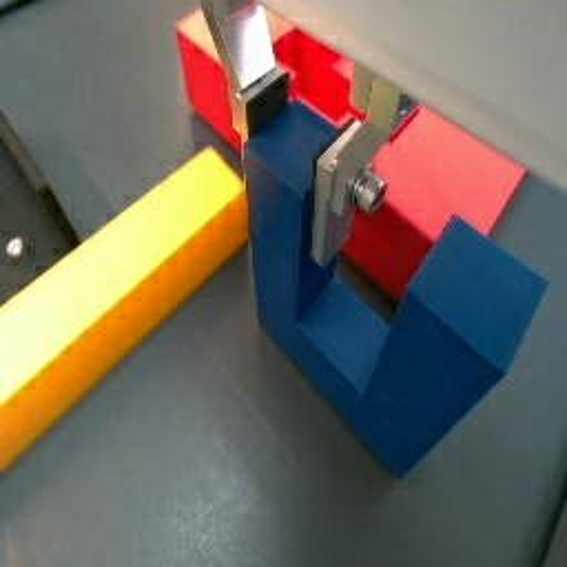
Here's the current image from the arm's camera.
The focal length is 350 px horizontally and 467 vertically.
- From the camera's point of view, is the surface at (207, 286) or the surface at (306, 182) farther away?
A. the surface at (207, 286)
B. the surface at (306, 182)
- A. the surface at (207, 286)
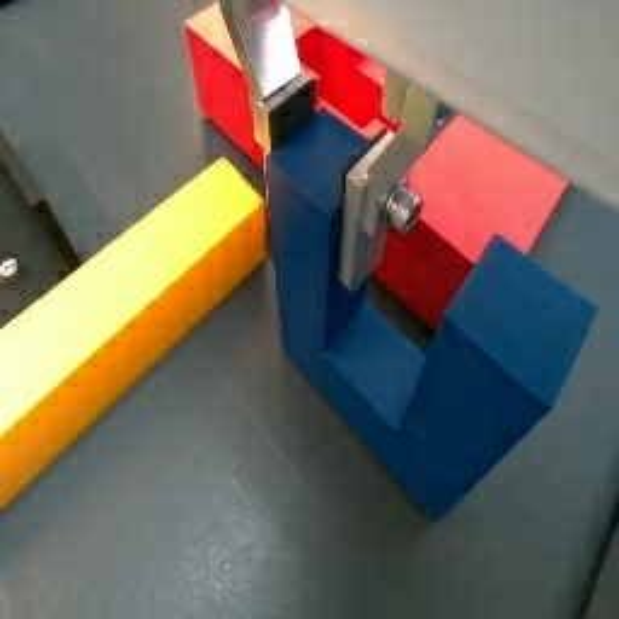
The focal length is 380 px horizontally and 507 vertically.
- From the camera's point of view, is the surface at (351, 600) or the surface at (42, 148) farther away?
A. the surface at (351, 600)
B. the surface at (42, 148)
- B. the surface at (42, 148)
